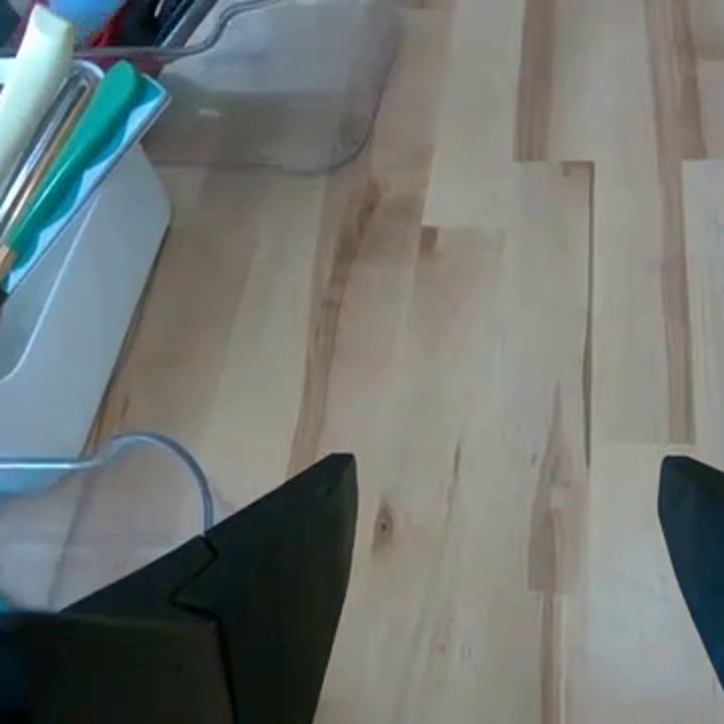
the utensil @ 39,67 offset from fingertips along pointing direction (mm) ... 217
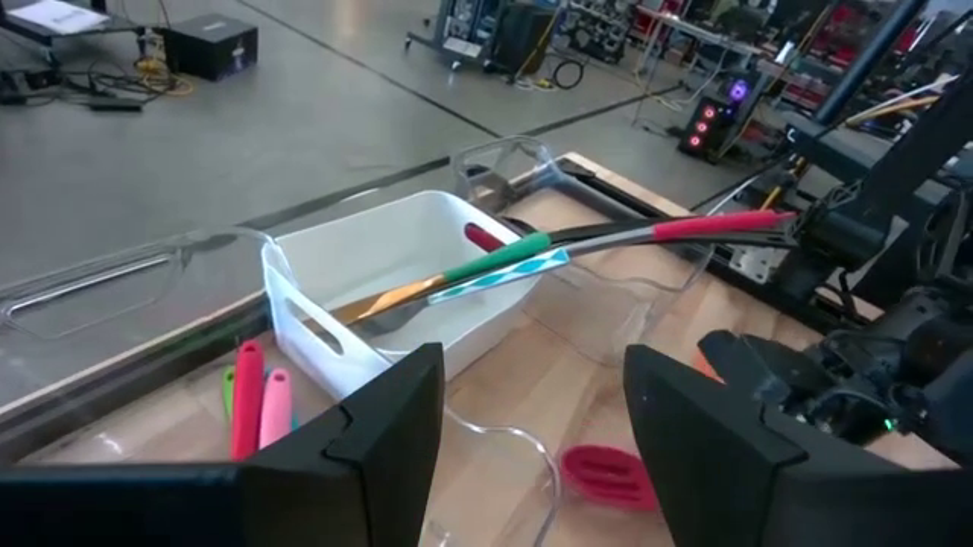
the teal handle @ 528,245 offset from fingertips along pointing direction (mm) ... 307
